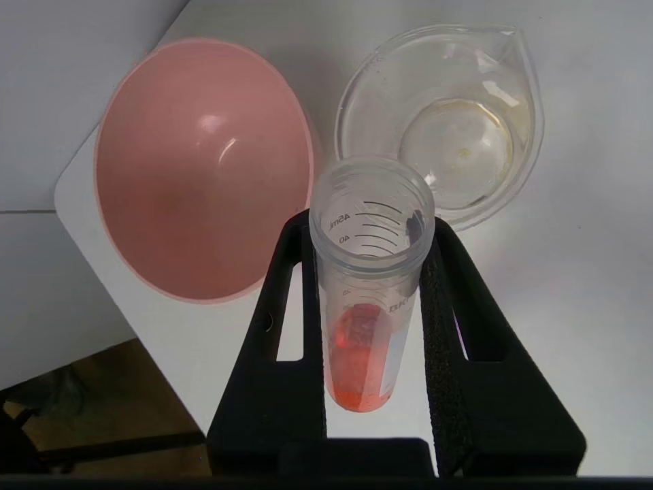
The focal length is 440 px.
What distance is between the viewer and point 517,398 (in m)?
0.071

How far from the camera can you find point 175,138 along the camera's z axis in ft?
0.996

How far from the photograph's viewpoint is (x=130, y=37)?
31.5cm

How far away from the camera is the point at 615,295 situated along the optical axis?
0.249 meters

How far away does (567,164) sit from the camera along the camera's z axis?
251 mm

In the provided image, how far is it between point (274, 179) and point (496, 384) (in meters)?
0.251

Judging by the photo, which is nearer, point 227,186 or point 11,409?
point 227,186

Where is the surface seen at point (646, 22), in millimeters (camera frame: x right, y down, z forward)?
(170, -118, 230)

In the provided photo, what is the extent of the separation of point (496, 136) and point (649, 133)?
0.257 feet

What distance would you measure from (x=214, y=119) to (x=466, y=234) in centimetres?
18.6

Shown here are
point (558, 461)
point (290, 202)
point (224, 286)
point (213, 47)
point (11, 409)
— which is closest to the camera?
point (558, 461)

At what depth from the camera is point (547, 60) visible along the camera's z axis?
0.814ft

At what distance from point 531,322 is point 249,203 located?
0.201m

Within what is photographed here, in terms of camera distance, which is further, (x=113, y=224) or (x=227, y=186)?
(x=227, y=186)

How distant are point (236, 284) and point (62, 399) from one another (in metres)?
1.461

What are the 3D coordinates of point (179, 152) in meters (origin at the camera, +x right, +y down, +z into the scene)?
(-0.104, -0.065, 0.310)

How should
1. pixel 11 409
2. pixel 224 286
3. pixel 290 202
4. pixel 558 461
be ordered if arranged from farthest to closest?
1. pixel 11 409
2. pixel 290 202
3. pixel 224 286
4. pixel 558 461

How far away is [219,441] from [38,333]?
65.3 cm

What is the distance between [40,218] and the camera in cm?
40.4

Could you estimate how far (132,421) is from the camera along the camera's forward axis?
1438 mm

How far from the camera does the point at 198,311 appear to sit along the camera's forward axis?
13.98 inches

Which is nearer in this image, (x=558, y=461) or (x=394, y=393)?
(x=558, y=461)

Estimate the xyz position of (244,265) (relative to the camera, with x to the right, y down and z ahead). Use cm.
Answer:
(-5.4, 1.3, 29.2)
